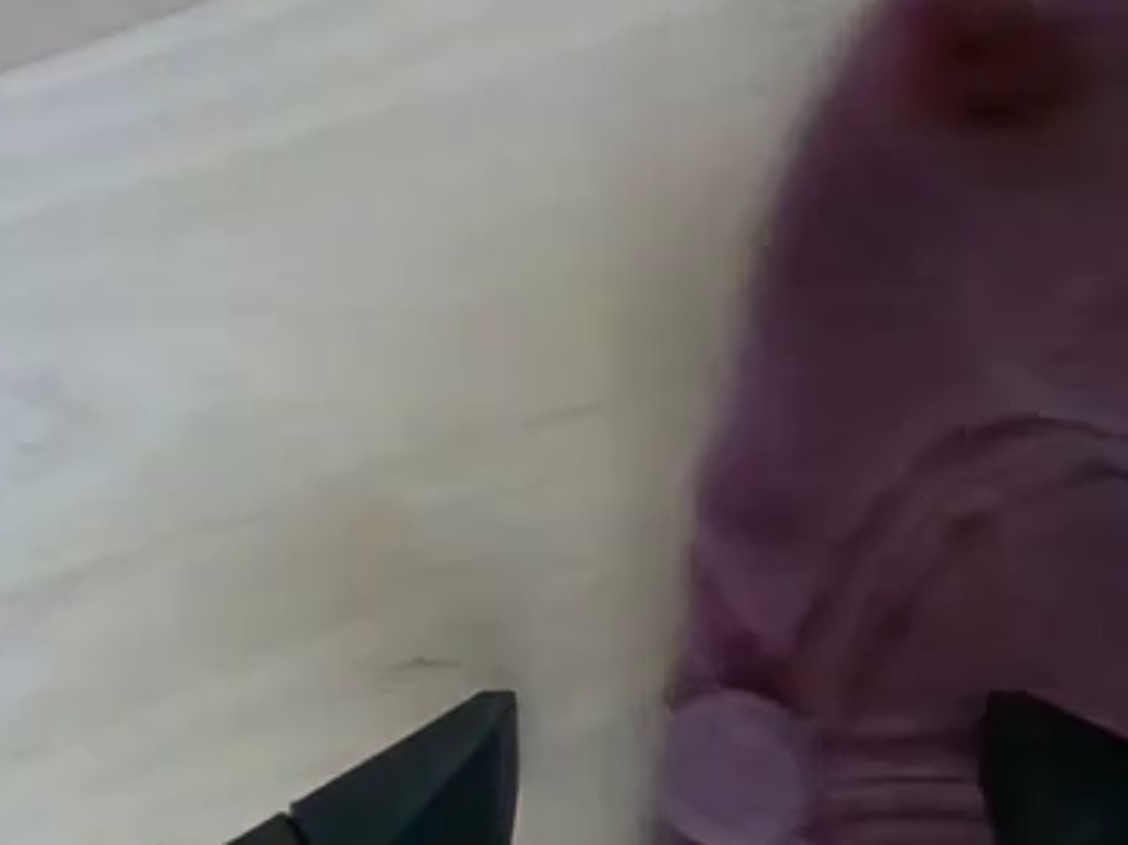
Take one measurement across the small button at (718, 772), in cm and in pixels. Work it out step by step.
Physical size ≈ 1.5 cm
Opposite edges: (662, 772), (806, 772)
Size in pixels = 806 − 662 = 144 px
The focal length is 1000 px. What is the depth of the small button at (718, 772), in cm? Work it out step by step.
Distance = focal length × physical size / size in pixels = 1000 × 1.5 / 144 = 10.4 cm
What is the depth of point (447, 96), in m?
0.095
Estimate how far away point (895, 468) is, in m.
0.095
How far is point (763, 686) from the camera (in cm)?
10.1
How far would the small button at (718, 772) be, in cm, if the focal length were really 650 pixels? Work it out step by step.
Distance = focal length × physical size / size in pixels = 650 × 1.5 / 144 = 6.8 cm
